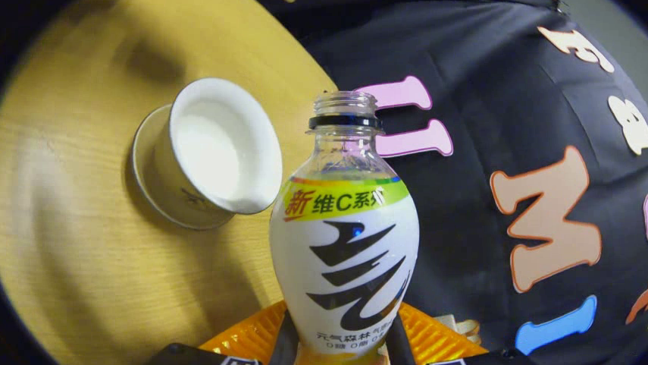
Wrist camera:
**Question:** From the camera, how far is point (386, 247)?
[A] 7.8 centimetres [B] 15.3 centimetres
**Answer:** [A] 7.8 centimetres

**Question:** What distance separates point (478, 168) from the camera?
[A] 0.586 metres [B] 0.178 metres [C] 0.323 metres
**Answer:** [A] 0.586 metres

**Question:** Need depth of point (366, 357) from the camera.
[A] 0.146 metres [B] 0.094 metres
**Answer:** [B] 0.094 metres

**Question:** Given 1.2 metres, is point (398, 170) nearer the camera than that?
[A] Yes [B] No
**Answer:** [A] Yes

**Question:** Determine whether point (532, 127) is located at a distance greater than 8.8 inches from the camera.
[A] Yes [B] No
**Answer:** [A] Yes

